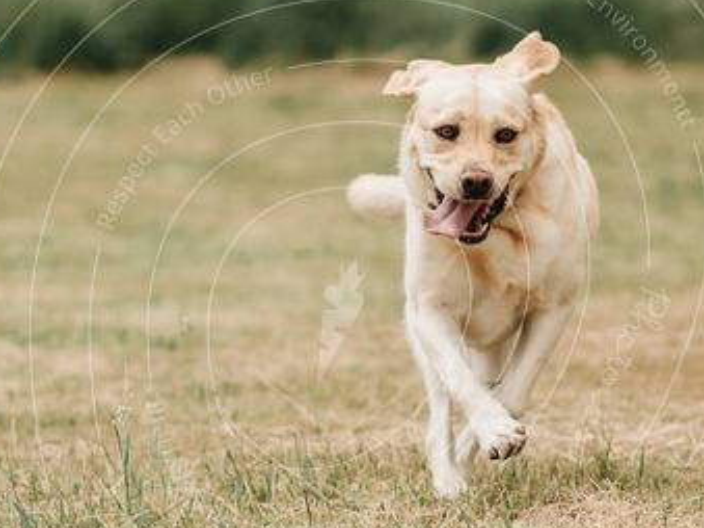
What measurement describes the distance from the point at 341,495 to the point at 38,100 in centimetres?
1212

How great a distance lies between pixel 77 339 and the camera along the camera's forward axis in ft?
29.7

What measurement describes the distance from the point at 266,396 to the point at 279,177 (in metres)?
6.65

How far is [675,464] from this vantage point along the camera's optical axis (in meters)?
6.31

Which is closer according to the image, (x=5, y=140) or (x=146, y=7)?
(x=5, y=140)

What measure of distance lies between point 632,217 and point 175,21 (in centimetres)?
769

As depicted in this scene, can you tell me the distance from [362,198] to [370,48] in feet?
39.8

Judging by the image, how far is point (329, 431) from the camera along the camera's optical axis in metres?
7.06

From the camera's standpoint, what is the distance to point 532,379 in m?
5.92

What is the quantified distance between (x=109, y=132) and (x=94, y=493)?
403 inches

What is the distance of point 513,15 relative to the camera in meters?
18.5

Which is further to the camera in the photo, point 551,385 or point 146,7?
point 146,7

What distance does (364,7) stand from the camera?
18.8 m

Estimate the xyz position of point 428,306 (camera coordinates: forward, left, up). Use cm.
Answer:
(588, -20, -11)

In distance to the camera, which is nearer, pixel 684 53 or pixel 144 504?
pixel 144 504

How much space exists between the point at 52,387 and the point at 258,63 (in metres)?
10.6

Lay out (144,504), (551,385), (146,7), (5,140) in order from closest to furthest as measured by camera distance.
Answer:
(144,504)
(551,385)
(5,140)
(146,7)

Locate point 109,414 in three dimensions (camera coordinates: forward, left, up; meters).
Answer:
(7.37, 0.78, -0.48)

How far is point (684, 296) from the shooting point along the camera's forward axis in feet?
32.3

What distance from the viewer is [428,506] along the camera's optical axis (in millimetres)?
5705

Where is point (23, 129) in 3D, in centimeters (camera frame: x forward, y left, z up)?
(1632, 232, 94)

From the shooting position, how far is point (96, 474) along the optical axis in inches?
244

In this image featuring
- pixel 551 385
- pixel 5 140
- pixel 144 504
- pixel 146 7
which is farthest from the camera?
pixel 146 7
